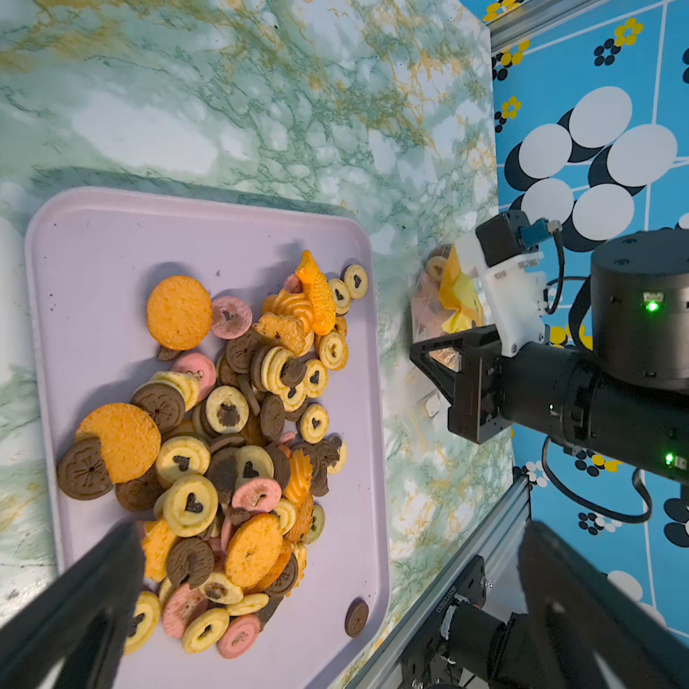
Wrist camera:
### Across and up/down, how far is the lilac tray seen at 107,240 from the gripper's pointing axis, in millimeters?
Go 125 mm left and 28 mm up.

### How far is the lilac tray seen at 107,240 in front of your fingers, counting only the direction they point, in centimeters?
About 15.8 cm, forward only.

